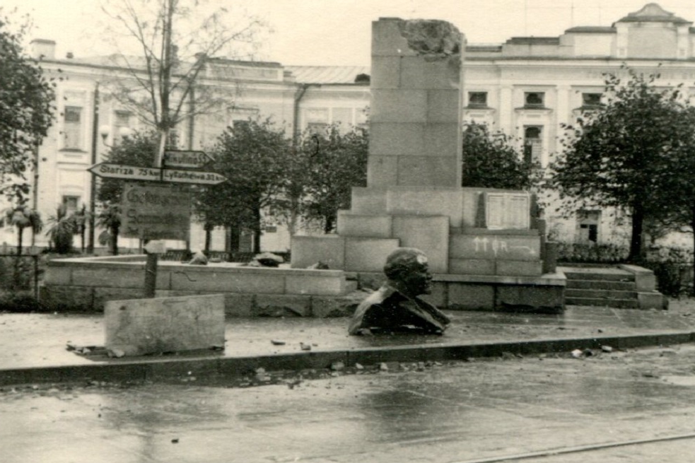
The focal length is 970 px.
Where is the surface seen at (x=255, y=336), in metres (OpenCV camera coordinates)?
(-1.15, 1.32, 12.18)

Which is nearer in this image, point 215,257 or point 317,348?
point 317,348

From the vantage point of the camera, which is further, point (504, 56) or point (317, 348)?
point (504, 56)

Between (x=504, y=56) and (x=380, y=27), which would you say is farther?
(x=504, y=56)

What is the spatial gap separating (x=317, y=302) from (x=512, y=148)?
26390 millimetres

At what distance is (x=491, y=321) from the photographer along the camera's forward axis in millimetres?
14638

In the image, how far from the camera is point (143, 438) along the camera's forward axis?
6.73 meters

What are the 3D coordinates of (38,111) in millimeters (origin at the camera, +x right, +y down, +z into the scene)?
(-7788, -3032, 24603)

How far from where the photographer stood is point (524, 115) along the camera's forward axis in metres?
53.2

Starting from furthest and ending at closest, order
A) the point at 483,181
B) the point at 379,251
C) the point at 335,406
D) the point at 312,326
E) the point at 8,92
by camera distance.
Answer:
1. the point at 483,181
2. the point at 8,92
3. the point at 379,251
4. the point at 312,326
5. the point at 335,406

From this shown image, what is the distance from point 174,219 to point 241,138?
1386 inches

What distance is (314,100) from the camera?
56.0 meters

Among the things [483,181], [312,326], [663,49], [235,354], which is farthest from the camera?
[663,49]

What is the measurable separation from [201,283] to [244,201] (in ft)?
94.2

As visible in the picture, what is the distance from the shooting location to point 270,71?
55.2 m

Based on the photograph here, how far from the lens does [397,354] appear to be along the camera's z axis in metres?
11.0

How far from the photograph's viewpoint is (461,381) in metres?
9.78

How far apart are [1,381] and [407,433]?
13.2 feet

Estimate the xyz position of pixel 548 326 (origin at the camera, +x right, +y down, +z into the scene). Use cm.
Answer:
(300, 141, 1436)

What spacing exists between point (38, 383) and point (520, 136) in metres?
44.6

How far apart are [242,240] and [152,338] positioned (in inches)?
1747

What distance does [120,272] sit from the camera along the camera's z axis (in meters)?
15.6

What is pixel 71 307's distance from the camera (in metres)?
15.5
